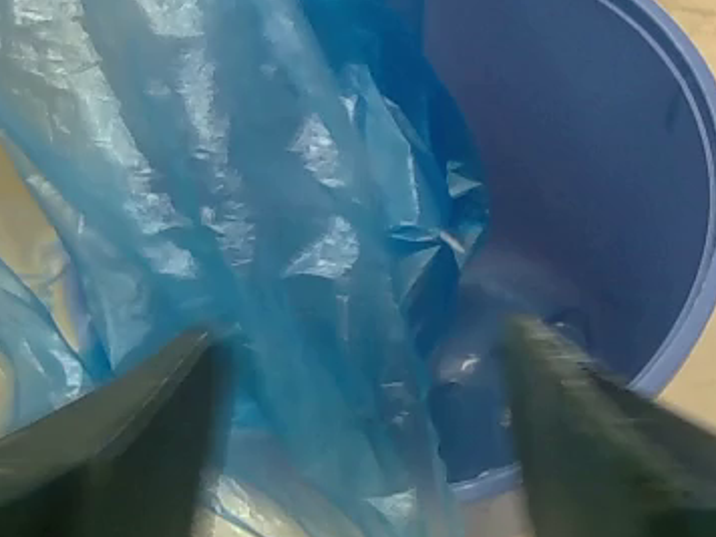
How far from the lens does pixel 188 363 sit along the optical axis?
0.12 metres

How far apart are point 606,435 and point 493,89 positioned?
330 mm

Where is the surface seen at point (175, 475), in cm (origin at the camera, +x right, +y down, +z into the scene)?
(-2.5, 2.9, 11.1)

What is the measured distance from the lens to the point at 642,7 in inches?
11.42

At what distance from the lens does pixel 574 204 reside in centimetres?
43.7

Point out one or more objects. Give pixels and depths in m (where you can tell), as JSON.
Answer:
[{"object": "bag", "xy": [212, 145]}, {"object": "bin", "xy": [614, 145], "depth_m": 0.359}]

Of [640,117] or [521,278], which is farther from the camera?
[521,278]

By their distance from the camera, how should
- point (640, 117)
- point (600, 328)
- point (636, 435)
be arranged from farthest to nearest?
point (600, 328) > point (640, 117) > point (636, 435)

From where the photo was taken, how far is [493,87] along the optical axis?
0.40 m

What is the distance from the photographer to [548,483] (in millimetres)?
112

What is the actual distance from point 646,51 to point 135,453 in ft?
0.87

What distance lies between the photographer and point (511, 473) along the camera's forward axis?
22.9cm

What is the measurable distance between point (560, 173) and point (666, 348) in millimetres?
205

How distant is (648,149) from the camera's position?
329 mm

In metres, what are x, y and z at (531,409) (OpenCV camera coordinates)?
(0.027, 0.022, 0.122)

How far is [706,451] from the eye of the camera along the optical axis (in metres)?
0.08

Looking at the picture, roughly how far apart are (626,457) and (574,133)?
324 mm
